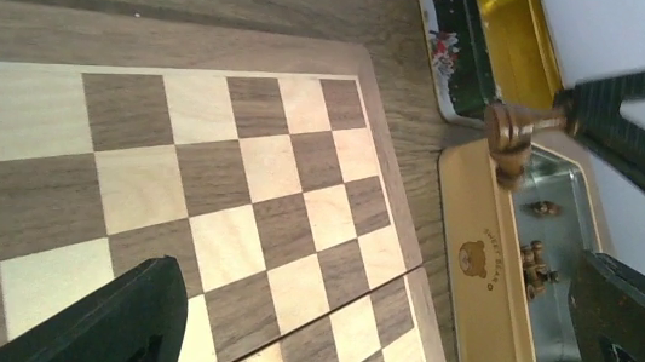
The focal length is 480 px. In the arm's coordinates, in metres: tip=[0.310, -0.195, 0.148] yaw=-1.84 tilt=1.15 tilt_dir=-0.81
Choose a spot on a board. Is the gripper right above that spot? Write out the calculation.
Board: pixel (240, 165)
Spot straight below the gripper: (129, 311)
Offset right in the image: about 0.035 m
Offset up in the image: about 0.062 m
Image right, in the arm's axes = (cos(yaw), sin(yaw)) = (cos(-1.84), sin(-1.84)) = (-0.266, -0.964)
Image up, in the arm's axes = (-sin(yaw), cos(yaw)) = (0.964, -0.266)
Move = offset right * image right + offset up * image up = 0.035 * (-0.266, -0.964) + 0.062 * (0.964, -0.266) = (0.050, -0.050) m
New position = tip + move = (0.310, -0.195) + (0.050, -0.050) = (0.360, -0.245) m
Length of the move = sqrt(0.050^2 + (-0.050)^2) = 0.071 m
Lined up (within 0.02 m)? 0.071 >= 0.02, so no
